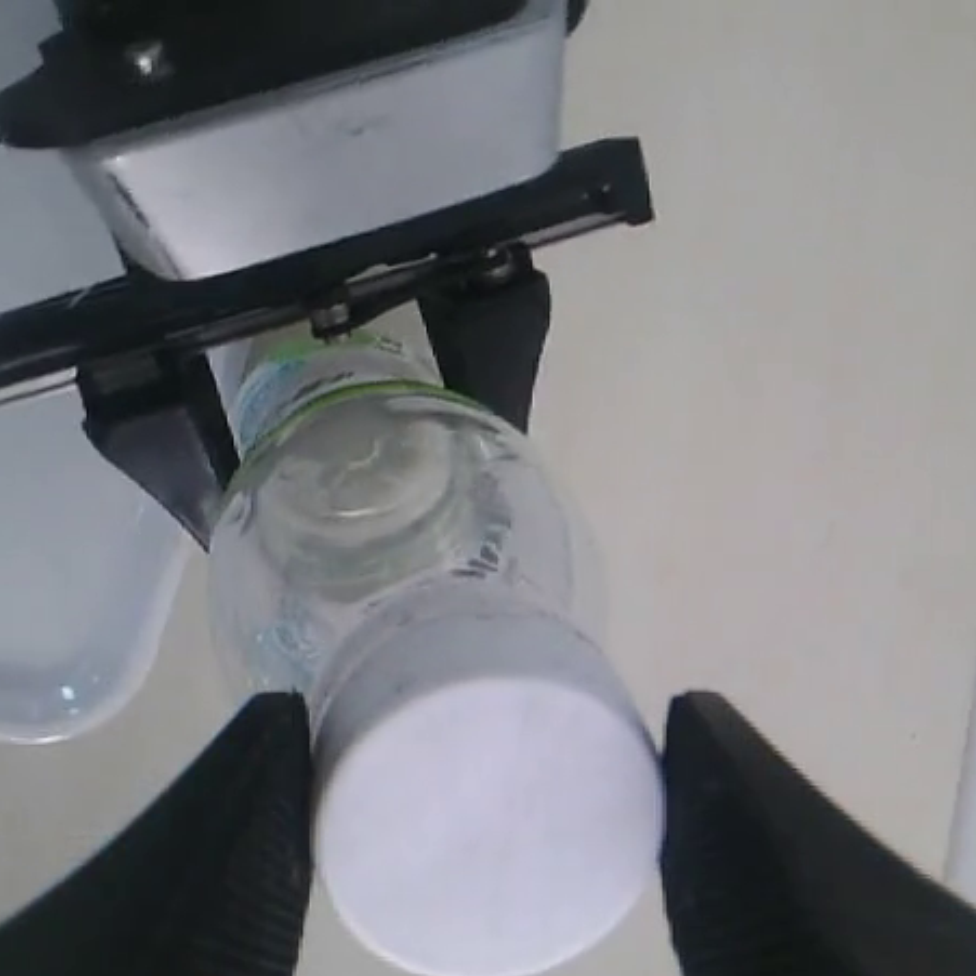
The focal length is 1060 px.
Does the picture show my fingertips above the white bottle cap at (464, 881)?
yes
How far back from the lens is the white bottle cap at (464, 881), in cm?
8 centimeters
